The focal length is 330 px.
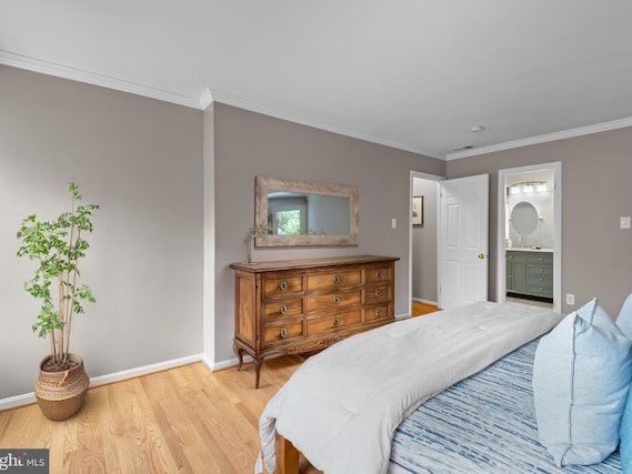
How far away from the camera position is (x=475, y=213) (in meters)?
4.58

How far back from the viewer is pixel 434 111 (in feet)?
10.9

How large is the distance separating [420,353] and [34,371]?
2731 mm

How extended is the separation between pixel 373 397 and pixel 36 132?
9.43 ft

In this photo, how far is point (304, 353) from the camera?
3.38m

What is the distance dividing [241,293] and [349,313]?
103 centimetres

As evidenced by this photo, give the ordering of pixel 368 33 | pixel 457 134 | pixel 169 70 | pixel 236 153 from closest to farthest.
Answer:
pixel 368 33
pixel 169 70
pixel 236 153
pixel 457 134

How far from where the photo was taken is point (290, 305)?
9.22ft

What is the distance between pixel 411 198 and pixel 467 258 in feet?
3.93

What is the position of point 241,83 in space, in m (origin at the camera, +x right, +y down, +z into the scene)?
(-0.61, -1.26, 2.74)

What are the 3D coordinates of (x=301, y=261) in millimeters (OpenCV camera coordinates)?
(-135, 236, 3195)

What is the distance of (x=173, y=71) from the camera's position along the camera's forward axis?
2567 mm

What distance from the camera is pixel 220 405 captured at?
7.76 ft

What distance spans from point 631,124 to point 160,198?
4831 mm

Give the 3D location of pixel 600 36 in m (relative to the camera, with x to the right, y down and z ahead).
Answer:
(1.78, -1.26, 2.01)

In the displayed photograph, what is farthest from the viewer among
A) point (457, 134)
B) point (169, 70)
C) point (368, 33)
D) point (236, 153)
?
point (457, 134)

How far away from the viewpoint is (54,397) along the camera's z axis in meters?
2.13

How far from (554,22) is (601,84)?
1.24 m

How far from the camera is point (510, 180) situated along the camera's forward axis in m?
6.18

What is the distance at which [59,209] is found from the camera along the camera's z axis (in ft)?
8.30

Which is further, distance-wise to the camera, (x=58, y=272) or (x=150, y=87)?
(x=150, y=87)

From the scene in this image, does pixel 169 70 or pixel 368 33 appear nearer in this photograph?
pixel 368 33

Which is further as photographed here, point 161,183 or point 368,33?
point 161,183
